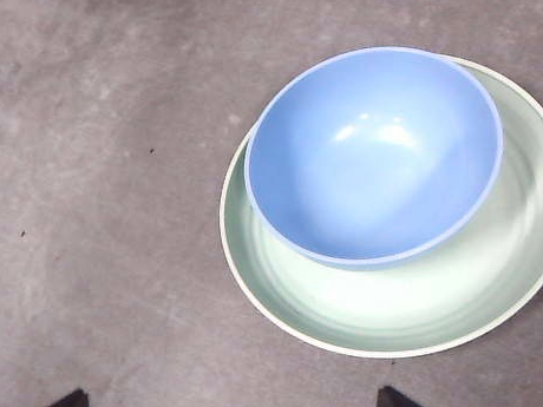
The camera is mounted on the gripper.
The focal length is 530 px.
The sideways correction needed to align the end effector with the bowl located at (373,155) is 0.095 m to the right.
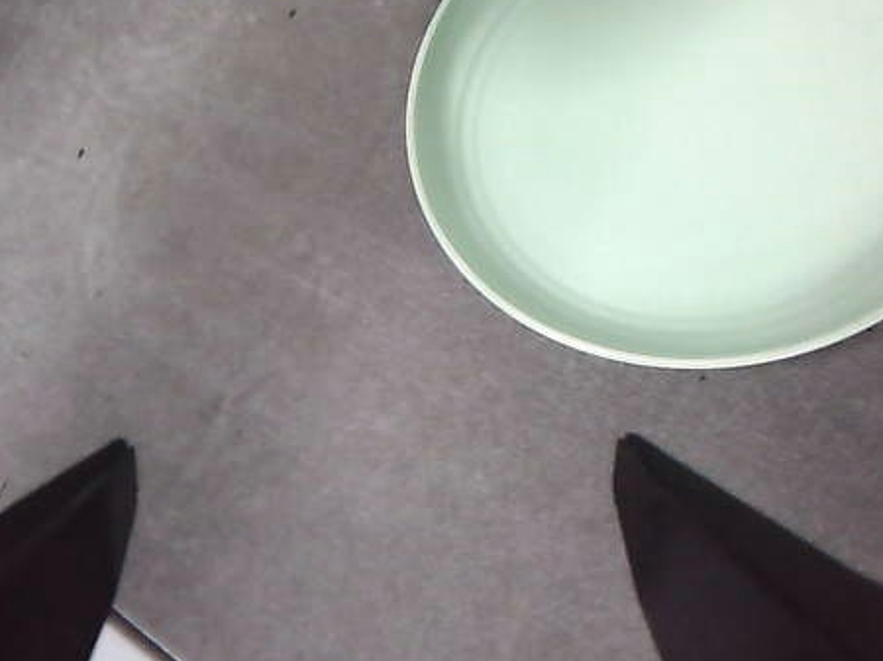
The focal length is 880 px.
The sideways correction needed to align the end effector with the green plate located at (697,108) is 0.118 m to the right.
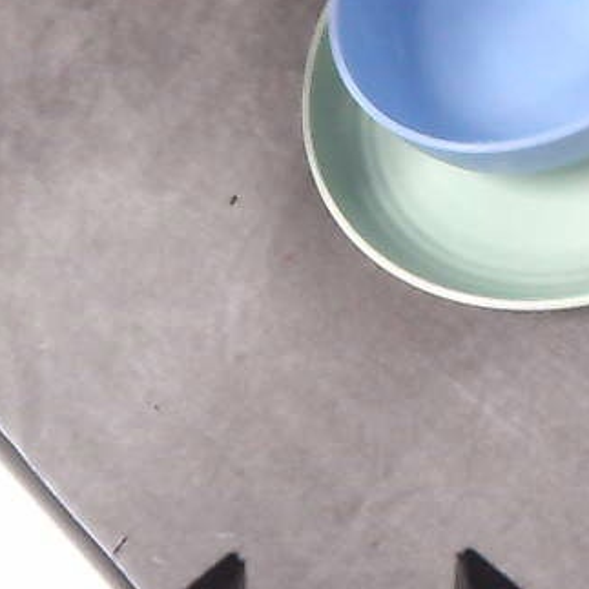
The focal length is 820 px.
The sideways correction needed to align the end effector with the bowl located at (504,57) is 0.062 m to the right.
